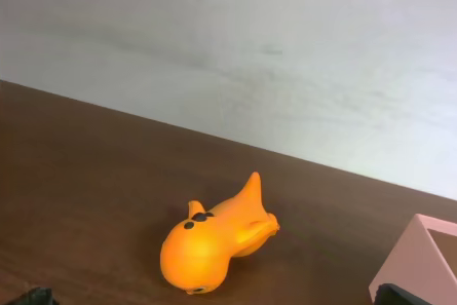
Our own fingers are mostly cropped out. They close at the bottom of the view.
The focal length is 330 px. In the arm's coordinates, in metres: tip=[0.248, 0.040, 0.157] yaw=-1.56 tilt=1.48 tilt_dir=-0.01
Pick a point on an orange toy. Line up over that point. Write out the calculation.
Orange toy: at (222, 234)
Spot straight below the gripper: below the image
Error right in the image ≈ 0.027 m
Error up in the image ≈ 0.168 m
Image right, in the arm's axes = (cos(yaw), sin(yaw)) = (cos(-1.56), sin(-1.56)) = (0.011, -1.000)
Image up, in the arm's axes = (-sin(yaw), cos(yaw)) = (1.000, 0.011)
Move = error right × image right + error up × image up = 0.027 × (0.011, -1.000) + 0.168 × (1.000, 0.011) = (0.168, -0.025) m
Target = tip + move = (0.248, 0.040) + (0.168, -0.025) = (0.416, 0.015) m
Distance to move = √(0.168² + (-0.025)²) = 0.170 m
Lined up to begin with (within 0.02 m)? 0.170 ≥ 0.02, so no
